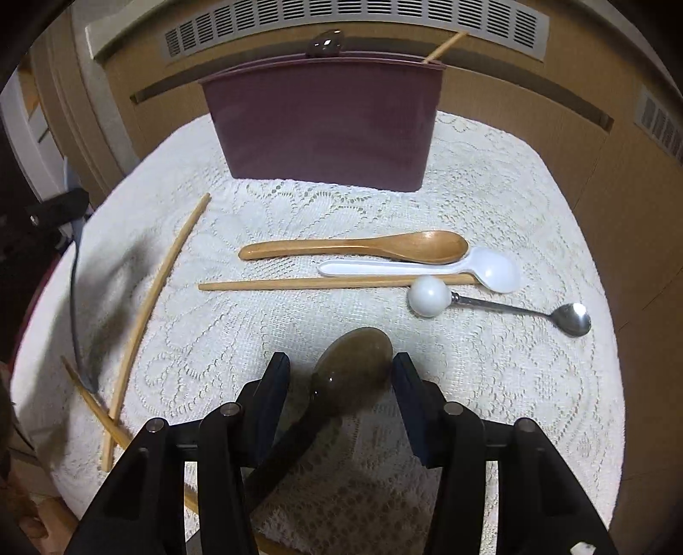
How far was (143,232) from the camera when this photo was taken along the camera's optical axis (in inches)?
7.67

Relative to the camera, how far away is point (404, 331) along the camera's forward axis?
134mm

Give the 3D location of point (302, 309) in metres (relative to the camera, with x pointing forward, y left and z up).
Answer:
(0.144, 0.021, -0.011)

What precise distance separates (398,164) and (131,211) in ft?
0.93

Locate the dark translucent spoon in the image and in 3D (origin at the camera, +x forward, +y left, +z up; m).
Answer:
[351,363], at (0.119, -0.006, -0.034)

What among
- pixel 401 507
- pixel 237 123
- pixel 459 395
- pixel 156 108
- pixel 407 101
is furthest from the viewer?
pixel 156 108

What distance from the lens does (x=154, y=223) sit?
20.1 cm

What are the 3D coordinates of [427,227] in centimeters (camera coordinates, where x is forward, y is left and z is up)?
(17.3, -6.1, 4.4)

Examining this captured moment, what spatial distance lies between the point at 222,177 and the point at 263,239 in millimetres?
114

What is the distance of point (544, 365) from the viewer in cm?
11.5

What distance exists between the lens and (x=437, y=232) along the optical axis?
0.499 feet

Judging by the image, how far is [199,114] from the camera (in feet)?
1.15

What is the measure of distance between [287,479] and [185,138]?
0.46 m

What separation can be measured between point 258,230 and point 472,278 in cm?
14.8

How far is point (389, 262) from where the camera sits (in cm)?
15.6

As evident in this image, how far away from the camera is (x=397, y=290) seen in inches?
5.84

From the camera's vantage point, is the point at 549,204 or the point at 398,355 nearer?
the point at 398,355

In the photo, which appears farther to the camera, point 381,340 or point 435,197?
point 435,197
